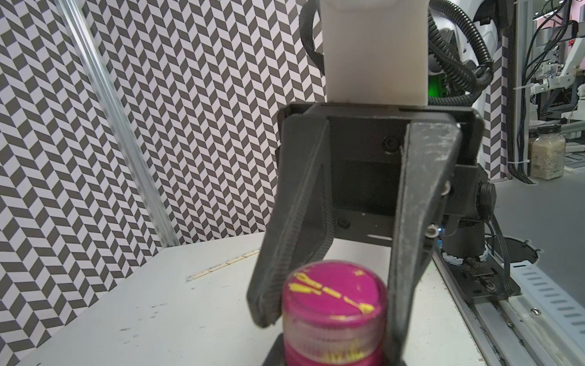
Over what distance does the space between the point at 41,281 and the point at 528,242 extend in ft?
2.777

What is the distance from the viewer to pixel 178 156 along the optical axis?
73.9cm

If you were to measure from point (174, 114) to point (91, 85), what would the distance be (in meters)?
0.180

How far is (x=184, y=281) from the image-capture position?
550 mm

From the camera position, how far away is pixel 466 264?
34.3cm

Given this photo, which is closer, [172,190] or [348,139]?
[348,139]

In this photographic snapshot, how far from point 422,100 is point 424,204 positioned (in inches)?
2.33

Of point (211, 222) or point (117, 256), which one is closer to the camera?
point (117, 256)

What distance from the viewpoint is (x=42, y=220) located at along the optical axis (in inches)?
21.10

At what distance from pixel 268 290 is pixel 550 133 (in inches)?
28.56

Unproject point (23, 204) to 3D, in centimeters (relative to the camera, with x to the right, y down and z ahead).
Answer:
(-48.1, 3.8, 51.7)

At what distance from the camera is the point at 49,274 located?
1.731 ft

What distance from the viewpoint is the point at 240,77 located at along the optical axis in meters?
0.663

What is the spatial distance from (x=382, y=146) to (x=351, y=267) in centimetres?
5.7

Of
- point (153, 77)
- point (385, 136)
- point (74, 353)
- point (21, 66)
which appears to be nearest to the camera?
point (385, 136)

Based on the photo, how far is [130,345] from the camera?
16.29 inches

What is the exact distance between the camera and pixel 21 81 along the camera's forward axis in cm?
55.7

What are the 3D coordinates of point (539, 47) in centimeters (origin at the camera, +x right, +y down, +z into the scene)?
(53.1, -27.6, 50.6)

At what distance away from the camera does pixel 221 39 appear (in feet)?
2.119

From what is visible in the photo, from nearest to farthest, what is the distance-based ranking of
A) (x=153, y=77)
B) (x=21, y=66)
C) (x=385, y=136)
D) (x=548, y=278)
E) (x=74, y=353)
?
(x=385, y=136) → (x=548, y=278) → (x=74, y=353) → (x=21, y=66) → (x=153, y=77)

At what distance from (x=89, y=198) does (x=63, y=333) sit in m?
0.255

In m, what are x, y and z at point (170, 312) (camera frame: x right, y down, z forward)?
(-0.210, 0.214, 0.462)

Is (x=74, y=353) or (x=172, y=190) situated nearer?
(x=74, y=353)
